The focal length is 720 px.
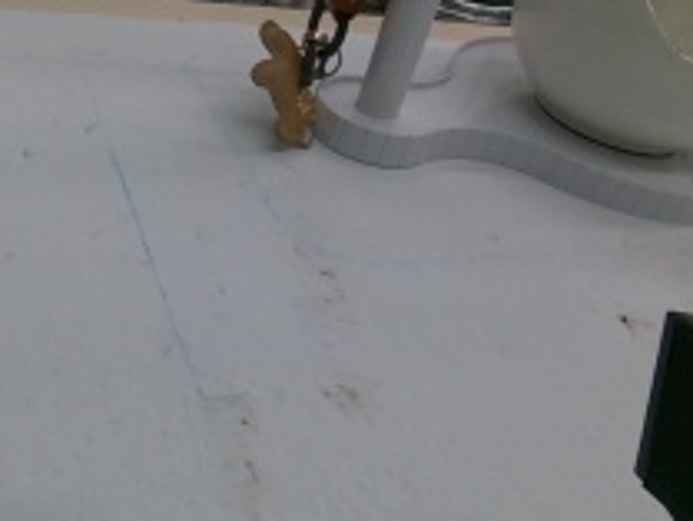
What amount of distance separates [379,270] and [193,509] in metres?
0.124

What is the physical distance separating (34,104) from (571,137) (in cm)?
25.2

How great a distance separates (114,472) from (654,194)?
0.921 ft

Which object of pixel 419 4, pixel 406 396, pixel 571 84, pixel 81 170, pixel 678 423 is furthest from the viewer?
pixel 571 84

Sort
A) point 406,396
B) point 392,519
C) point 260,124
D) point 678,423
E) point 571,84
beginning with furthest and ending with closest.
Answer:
point 571,84 > point 260,124 > point 406,396 > point 392,519 > point 678,423

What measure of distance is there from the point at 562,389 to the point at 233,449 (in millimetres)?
116

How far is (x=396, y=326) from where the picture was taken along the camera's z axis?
0.247 meters

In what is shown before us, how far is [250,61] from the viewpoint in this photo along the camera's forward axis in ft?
1.245

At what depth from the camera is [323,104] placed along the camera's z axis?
0.329 metres

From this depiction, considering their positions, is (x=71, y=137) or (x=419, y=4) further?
(x=419, y=4)

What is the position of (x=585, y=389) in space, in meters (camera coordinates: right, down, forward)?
(0.077, 0.043, 0.251)

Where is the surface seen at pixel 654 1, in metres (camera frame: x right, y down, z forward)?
(0.156, -0.133, 0.408)

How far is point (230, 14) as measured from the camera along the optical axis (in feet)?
1.529

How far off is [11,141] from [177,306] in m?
0.107

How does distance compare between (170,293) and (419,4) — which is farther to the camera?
(419,4)

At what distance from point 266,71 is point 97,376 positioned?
6.46 inches

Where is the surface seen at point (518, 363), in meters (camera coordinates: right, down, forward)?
(0.056, 0.035, 0.252)

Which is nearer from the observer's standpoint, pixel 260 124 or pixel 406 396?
pixel 406 396

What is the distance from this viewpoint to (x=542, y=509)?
0.206m

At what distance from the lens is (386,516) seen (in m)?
0.187

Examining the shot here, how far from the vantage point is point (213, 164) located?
0.294m

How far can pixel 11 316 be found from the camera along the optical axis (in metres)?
0.199

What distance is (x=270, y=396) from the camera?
0.207 metres
